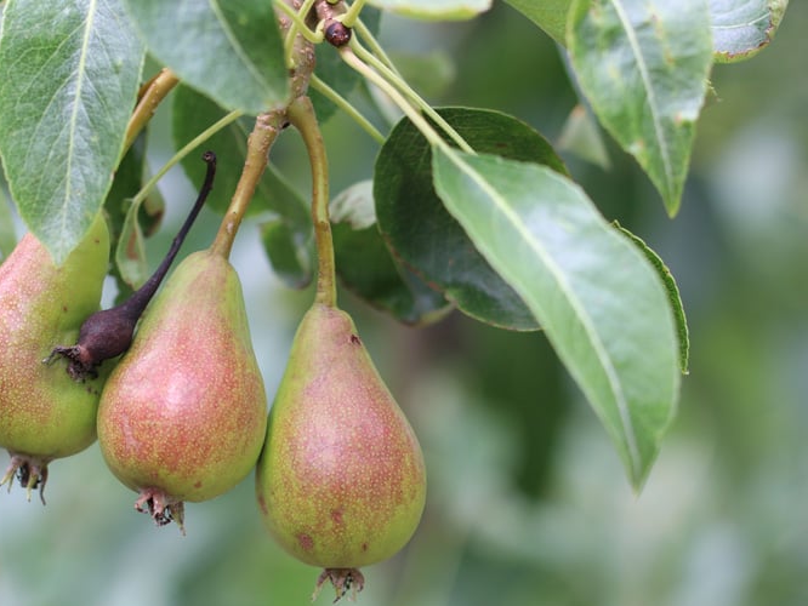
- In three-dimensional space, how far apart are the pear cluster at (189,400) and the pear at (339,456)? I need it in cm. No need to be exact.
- About 4 centimeters
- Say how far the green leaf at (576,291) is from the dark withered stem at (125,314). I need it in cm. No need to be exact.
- About 12 centimeters
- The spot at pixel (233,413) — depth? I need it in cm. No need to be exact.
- About 43 centimeters
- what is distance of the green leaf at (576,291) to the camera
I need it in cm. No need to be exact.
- About 38 centimeters
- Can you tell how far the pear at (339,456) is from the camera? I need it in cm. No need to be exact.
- About 43 centimeters
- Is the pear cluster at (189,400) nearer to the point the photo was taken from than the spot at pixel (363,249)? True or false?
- True
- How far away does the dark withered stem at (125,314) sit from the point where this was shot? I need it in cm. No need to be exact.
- About 45 centimeters
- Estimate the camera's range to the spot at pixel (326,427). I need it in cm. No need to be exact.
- About 44 centimeters
